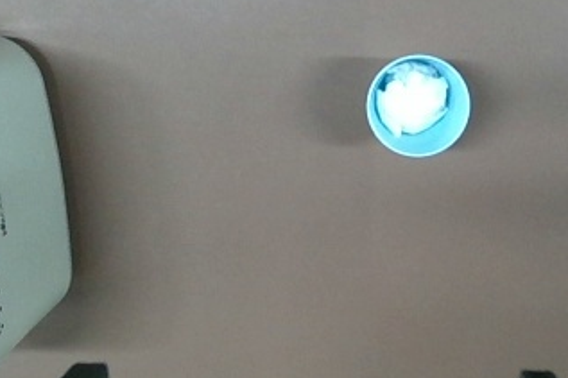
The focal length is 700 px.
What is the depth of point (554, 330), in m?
0.644
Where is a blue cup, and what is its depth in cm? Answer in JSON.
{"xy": [434, 138], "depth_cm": 55.0}
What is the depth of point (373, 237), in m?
0.629
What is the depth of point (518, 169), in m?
0.615
